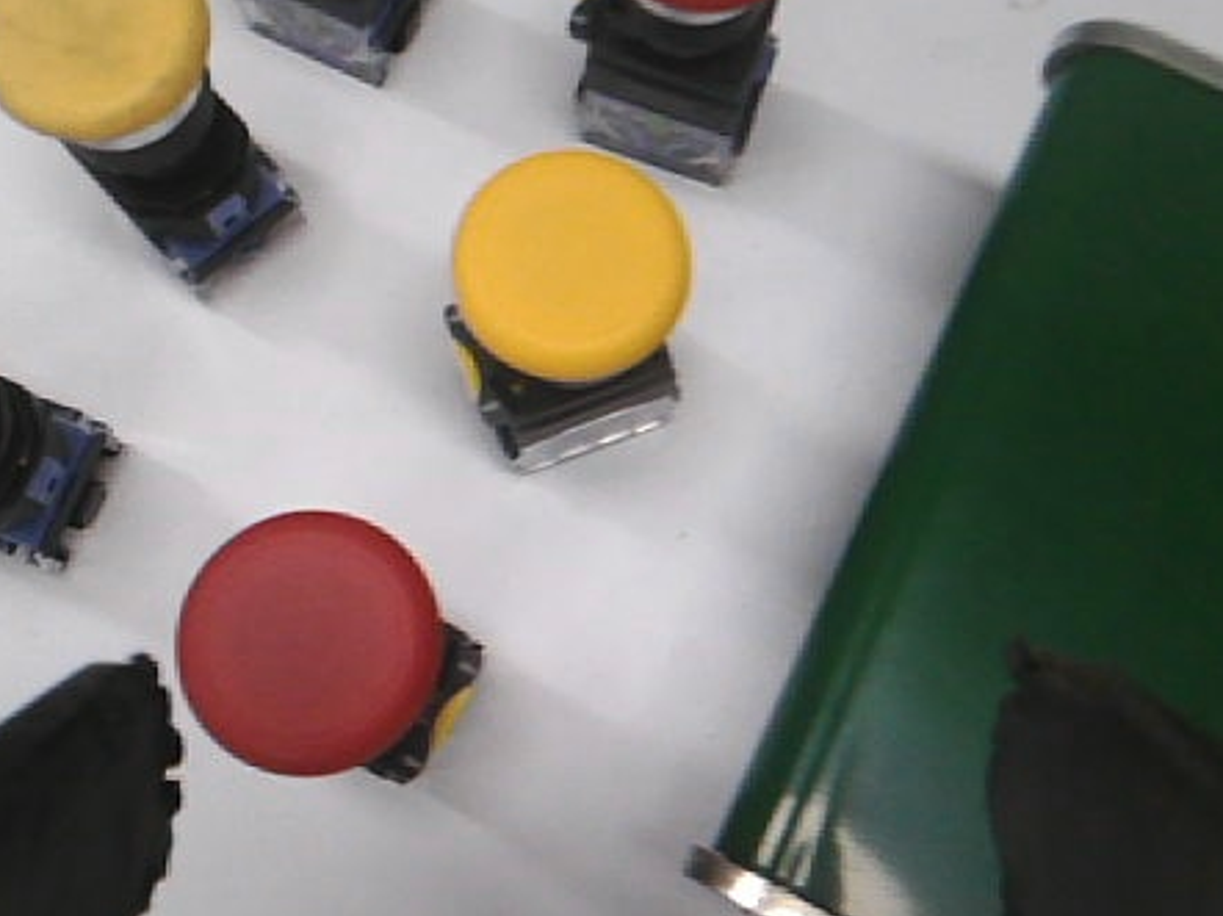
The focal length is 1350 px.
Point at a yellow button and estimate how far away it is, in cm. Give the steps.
Location: (571, 253)
Endpoints: (455, 265), (690, 265)
Size in pixels = 690 − 455 = 235 px
Real size ≈ 3.7 cm
Depth = focal length × real size ÷ size in pixels = 1350 × 3.7 ÷ 235 = 21.3 cm
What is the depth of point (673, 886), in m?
0.260
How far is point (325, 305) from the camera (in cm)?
28.8
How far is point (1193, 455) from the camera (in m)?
0.214
